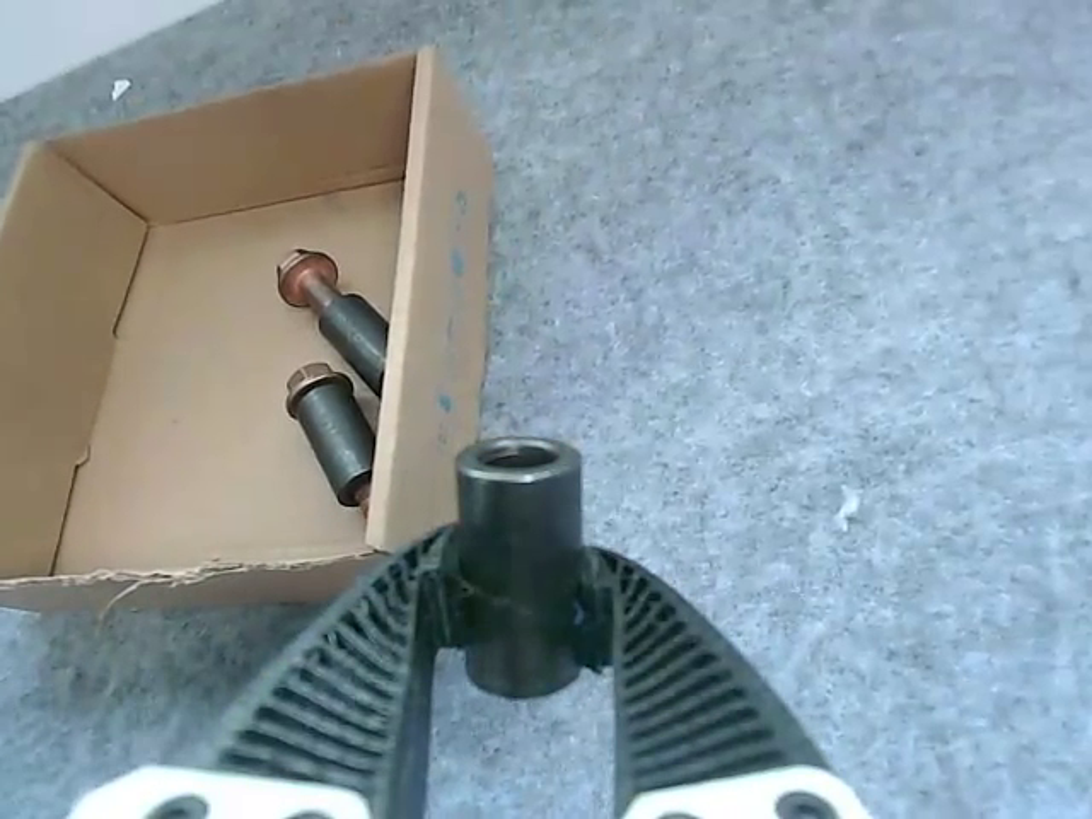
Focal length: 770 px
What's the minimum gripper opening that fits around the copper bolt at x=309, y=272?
1.8 centimeters.
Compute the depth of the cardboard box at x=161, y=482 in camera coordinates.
25.4 centimeters.
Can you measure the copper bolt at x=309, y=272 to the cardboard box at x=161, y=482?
8.5 centimeters.
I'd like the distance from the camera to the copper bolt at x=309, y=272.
25.3 centimeters.
